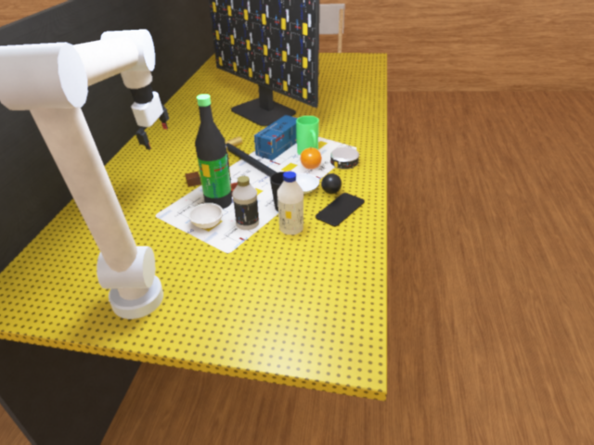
Q1. From the camera, how far is the ball at x=331, y=184, in cm? Digits only.
A1. 119.1

Q2. distance from camera to point x=309, y=192, in cm? Digits only.
A2. 121.9

Q3. In this image, which is closer: point x=195, y=121 or the phone at x=340, y=209?
A3. phone at x=340, y=209

Q4. camera to point x=303, y=120 distance pls
Measure in cm. Digits only.
A4. 138.7

Q5. Tell me how far it is between the phone at x=340, y=209 and the bottle at x=212, y=158. Measure in cm. Digits only.
A5. 35.3

Q6. Say the depth of the bottle at x=212, y=158. Measure in cm. Digits only.
A6. 107.9

